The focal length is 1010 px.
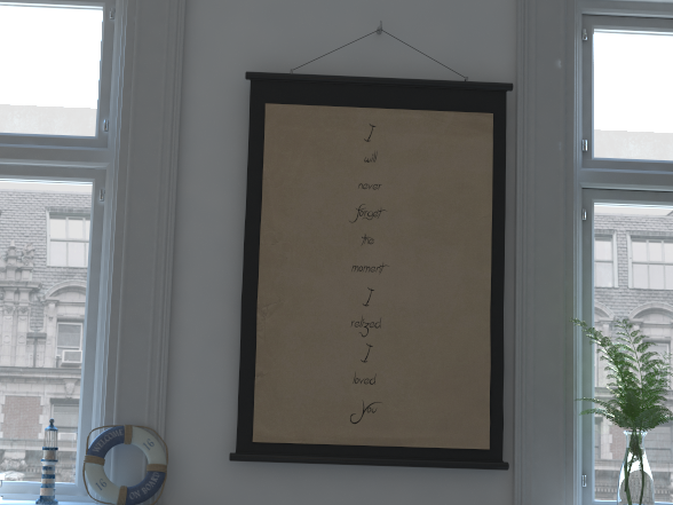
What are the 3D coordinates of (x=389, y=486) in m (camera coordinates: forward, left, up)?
(2.86, -0.15, -0.67)

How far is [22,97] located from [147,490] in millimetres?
1279

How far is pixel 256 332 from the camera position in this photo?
9.44ft

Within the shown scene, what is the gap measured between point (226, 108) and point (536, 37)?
0.96 metres

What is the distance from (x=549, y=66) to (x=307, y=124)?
75 centimetres

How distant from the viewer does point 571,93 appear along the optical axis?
10.2 feet

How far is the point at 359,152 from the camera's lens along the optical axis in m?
3.00

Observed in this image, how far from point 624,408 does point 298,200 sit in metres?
1.09

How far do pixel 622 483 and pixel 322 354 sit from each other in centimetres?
91

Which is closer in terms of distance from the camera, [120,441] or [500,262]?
[120,441]

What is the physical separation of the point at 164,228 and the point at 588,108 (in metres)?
1.37

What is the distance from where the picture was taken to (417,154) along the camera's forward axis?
3.01 m

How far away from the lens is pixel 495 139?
3.04 m

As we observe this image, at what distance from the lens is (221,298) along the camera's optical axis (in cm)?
293

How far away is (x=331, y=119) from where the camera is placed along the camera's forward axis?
3.01m

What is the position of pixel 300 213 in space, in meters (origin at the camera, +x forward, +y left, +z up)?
(2.96, 0.11, 0.11)

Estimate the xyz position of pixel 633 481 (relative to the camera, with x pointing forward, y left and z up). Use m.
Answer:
(2.80, -0.82, -0.63)

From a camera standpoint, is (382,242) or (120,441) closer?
(120,441)

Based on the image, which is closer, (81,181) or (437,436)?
(437,436)

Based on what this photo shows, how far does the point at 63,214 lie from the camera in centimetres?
307

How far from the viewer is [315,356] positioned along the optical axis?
9.46ft
